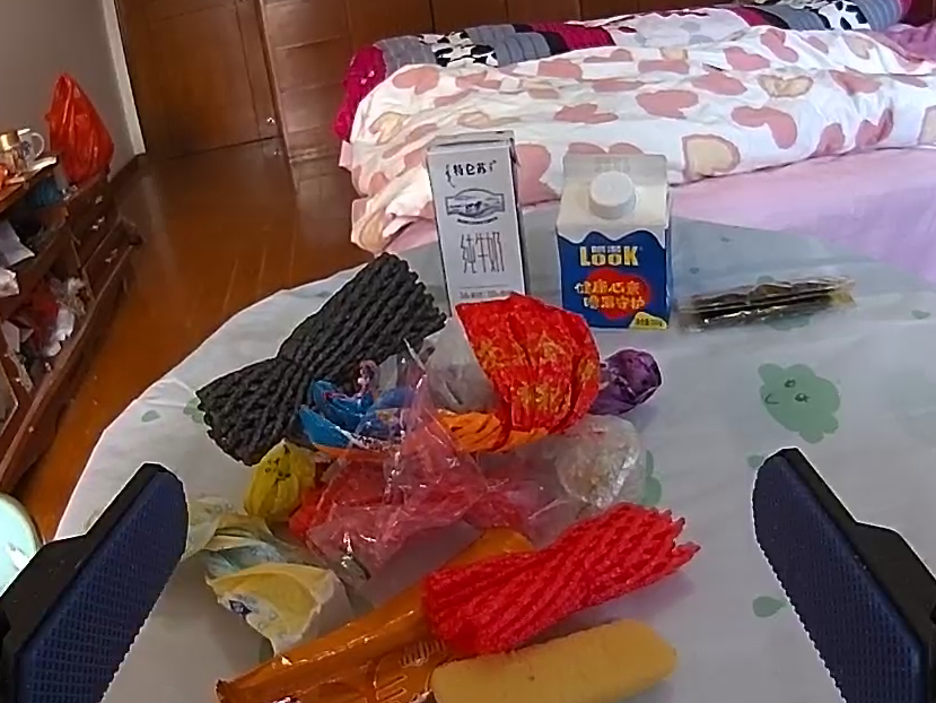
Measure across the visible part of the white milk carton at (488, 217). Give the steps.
True size: about 5.4 cm
Edges: (437, 226), (518, 213)
Apparent size = sqrt((518 - 437)^2 + (226 - 213)^2) = 82 px
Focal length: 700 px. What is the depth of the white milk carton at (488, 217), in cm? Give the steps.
Depth = focal length * true size / apparent size = 700 * 5.4 / 82 = 46.1 cm
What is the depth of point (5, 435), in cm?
121.0
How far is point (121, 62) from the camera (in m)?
3.67
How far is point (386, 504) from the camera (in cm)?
25.1
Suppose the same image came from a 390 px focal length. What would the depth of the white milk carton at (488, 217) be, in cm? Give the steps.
Depth = focal length * true size / apparent size = 390 * 5.4 / 82 = 25.7 cm
